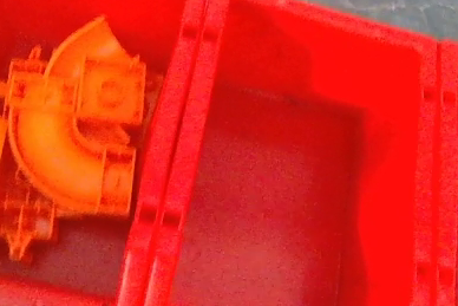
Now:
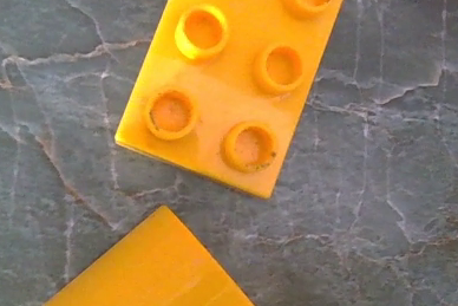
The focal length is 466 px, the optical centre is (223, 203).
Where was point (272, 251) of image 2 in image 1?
out of view
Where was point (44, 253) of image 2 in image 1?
out of view
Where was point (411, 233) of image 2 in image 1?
out of view
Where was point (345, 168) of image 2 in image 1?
out of view
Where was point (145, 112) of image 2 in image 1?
out of view
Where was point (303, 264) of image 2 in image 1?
out of view
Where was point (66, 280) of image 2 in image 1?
out of view
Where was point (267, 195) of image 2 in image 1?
out of view
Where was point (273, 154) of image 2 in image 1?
out of view
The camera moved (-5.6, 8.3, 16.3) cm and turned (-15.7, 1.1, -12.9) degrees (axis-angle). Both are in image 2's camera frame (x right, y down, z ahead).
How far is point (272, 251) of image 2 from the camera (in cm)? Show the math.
In image 1: out of view, so can't triangulate
Depth by eye ≈ 10.1 cm
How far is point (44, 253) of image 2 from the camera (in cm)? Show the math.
In image 1: out of view, so can't triangulate
Depth by eye ≈ 9.1 cm
